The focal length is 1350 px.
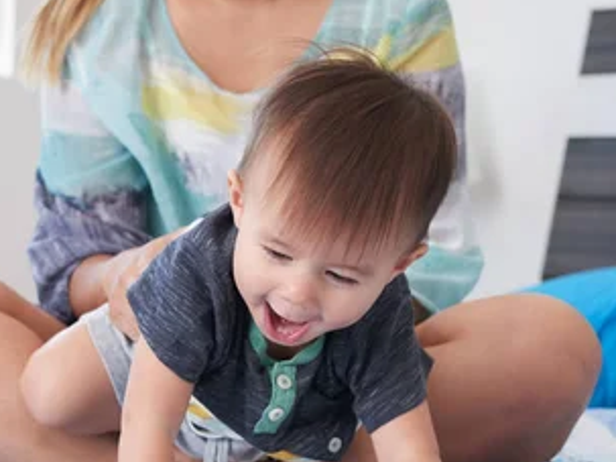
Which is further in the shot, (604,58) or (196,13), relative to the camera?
(604,58)

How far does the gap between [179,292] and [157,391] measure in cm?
8

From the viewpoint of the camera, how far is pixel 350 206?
3.13 ft

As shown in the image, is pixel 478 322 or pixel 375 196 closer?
pixel 375 196

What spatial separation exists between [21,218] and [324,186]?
223cm

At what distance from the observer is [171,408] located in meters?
1.03

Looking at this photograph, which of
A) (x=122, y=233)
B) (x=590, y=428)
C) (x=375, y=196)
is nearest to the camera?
(x=375, y=196)

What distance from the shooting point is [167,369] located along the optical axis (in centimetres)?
104

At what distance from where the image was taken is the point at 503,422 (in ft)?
4.04

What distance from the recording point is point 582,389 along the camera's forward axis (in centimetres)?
126

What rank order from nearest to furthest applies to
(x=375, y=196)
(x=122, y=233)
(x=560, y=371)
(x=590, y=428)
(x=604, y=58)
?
1. (x=375, y=196)
2. (x=560, y=371)
3. (x=122, y=233)
4. (x=590, y=428)
5. (x=604, y=58)

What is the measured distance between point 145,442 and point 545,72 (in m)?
1.82

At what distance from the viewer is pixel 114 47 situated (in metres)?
1.48

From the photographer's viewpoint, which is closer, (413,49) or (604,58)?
(413,49)

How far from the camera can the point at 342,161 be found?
95cm

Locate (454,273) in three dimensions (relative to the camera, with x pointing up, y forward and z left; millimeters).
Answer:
(-44, 1394, -151)

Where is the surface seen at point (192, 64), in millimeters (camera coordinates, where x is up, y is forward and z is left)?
(182, 1463, 126)

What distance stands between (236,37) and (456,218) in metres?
0.32

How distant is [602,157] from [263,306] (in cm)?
162

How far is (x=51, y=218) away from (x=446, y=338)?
0.49m

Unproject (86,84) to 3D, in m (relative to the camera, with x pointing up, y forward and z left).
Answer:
(0.16, 1.47, 0.24)

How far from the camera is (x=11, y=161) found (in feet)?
9.99

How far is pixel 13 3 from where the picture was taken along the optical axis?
3091 mm
